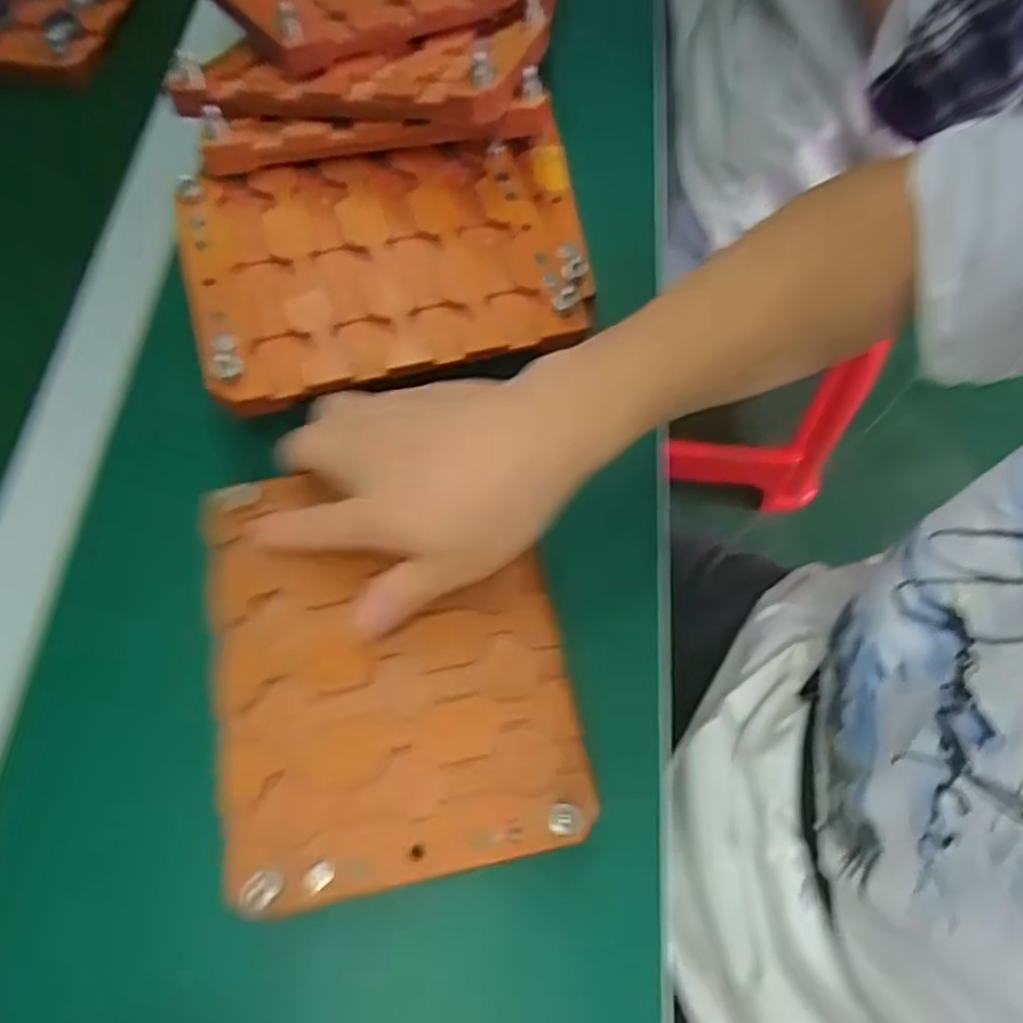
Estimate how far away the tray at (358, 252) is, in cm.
40.3
